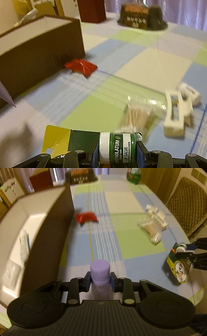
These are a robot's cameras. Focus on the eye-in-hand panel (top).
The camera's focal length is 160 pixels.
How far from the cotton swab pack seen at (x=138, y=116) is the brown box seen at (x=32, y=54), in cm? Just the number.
27.7
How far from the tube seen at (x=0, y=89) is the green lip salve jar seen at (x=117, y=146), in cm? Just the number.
20.1
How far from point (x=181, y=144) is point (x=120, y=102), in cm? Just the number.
14.0
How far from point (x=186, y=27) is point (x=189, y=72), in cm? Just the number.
34.7
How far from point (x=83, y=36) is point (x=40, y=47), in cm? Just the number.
26.4
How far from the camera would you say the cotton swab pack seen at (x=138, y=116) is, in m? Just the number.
0.260
